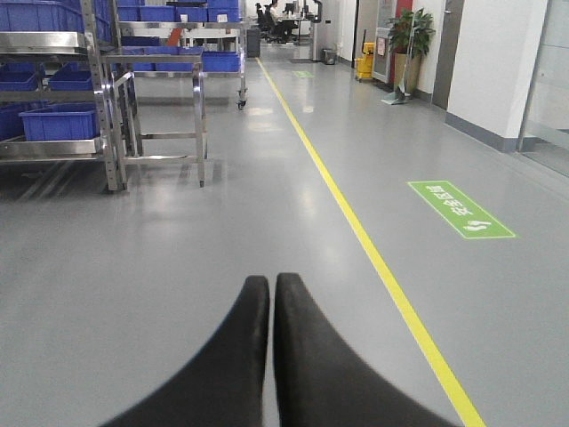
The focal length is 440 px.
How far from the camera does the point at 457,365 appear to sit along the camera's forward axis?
1.365 m

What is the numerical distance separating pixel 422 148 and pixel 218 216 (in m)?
1.963

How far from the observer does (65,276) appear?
181.1cm

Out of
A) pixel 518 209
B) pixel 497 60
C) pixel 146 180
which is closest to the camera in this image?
pixel 518 209

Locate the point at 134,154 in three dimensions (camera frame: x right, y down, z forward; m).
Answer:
(-1.020, -0.283, 3.167)

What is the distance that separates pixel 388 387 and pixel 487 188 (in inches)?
117.68

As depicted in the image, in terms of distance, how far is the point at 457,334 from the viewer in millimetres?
1491

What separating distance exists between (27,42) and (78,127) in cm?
46.8

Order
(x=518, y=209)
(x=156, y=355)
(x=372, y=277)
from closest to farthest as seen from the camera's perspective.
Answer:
(x=156, y=355) → (x=372, y=277) → (x=518, y=209)

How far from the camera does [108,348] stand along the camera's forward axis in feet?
4.679

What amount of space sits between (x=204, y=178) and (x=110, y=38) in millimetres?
1089

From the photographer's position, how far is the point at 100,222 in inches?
89.12

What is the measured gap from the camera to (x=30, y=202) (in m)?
2.481

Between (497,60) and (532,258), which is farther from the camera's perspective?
(497,60)

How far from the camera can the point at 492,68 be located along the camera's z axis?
11.582 feet

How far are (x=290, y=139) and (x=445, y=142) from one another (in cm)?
129.0

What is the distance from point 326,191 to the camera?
266.4 centimetres

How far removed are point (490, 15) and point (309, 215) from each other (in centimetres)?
245.9

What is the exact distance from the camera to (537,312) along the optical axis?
63.04 inches

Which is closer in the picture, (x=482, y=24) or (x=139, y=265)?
(x=139, y=265)

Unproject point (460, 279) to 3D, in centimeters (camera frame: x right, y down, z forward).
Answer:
(74.6, 34.9, 179.5)

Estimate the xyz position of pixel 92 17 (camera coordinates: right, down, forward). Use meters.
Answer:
(-0.930, -0.888, 2.228)

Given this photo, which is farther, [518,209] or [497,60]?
[497,60]
